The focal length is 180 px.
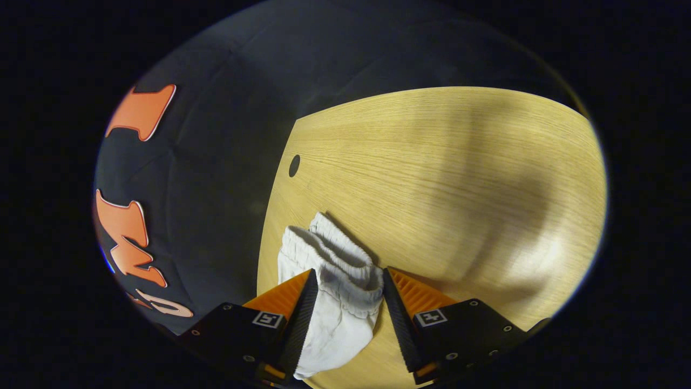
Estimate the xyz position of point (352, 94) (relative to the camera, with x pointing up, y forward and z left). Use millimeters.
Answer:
(343, 418, -18)

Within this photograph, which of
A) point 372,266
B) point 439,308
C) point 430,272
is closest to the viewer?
point 439,308

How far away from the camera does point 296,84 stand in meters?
0.337

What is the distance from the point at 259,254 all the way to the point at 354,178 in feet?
1.436

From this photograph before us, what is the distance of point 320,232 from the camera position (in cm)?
20.3

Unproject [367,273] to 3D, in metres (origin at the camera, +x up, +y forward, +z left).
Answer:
(-0.072, 0.133, -0.017)

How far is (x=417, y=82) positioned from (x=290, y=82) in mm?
379

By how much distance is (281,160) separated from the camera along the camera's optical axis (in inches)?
16.74

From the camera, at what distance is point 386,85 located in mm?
402

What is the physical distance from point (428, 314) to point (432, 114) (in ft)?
0.599

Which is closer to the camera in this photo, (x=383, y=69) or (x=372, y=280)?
(x=372, y=280)

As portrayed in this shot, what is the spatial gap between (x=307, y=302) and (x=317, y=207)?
0.575ft

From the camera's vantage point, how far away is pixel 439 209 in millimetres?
123

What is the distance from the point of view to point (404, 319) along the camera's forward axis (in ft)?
0.216

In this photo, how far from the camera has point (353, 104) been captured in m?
0.247

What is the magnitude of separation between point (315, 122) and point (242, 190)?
0.249 metres

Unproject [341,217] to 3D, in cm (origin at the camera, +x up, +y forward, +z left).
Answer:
(-2.6, 21.0, 0.6)

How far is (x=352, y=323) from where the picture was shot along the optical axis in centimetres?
12.3

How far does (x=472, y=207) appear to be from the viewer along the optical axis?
4.00 inches

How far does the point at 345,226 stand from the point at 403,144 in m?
0.123

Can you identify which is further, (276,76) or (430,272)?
(276,76)

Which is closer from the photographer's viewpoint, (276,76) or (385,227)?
(385,227)

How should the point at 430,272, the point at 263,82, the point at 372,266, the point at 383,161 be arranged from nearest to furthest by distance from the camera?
the point at 430,272 < the point at 372,266 < the point at 383,161 < the point at 263,82
